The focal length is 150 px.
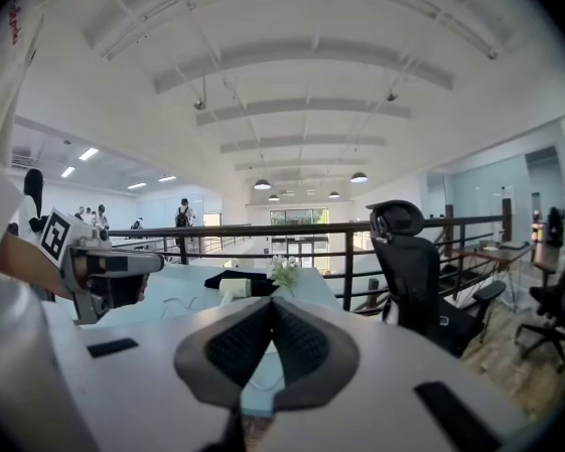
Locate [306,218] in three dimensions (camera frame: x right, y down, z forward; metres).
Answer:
(0.993, -0.285, 6.196)

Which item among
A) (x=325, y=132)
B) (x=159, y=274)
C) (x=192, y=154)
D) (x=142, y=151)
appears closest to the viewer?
(x=159, y=274)

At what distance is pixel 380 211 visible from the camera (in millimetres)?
625

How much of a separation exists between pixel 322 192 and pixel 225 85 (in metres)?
5.286

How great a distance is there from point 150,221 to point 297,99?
6.210 m

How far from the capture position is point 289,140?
4.376 m

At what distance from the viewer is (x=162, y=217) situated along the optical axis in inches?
182.91

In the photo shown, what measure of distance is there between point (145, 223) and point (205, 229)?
5.612 metres

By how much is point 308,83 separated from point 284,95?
0.611m

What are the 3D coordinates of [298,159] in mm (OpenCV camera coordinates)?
(613, -2462, 5347)

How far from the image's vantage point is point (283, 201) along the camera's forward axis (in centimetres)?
621.0

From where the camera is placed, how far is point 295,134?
4249mm

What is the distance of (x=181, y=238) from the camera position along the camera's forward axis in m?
1.205

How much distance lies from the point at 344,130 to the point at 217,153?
411.0 centimetres

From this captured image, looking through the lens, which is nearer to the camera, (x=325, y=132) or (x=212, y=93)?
(x=212, y=93)

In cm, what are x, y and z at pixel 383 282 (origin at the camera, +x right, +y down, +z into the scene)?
(184.4, 104.0, 244.7)

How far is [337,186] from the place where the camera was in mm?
6375

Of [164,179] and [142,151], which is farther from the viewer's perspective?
[164,179]

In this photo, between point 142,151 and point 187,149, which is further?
point 187,149

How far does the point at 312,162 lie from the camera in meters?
5.335

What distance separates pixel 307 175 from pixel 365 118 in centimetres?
305.5

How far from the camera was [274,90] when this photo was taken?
8.276 ft

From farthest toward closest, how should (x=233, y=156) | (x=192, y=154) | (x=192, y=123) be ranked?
(x=233, y=156) > (x=192, y=154) > (x=192, y=123)
